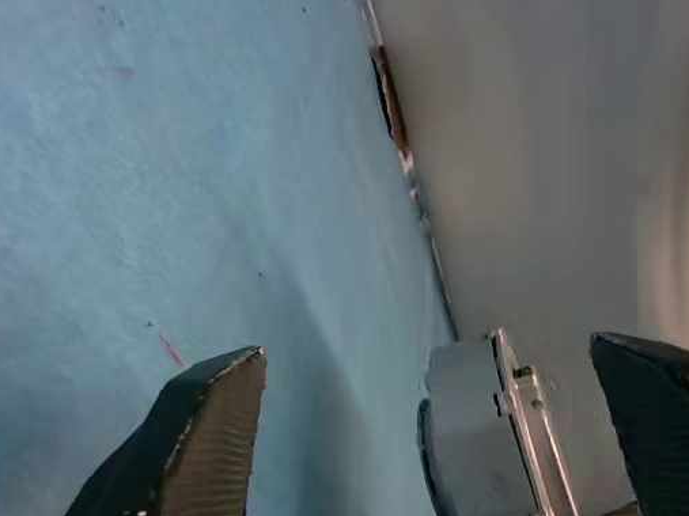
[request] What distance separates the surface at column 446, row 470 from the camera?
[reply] 14.9 centimetres
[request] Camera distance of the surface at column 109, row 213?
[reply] 12.5 centimetres
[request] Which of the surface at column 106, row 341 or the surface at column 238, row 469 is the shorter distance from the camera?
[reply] The surface at column 238, row 469
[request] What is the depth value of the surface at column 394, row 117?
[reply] 56.1 centimetres
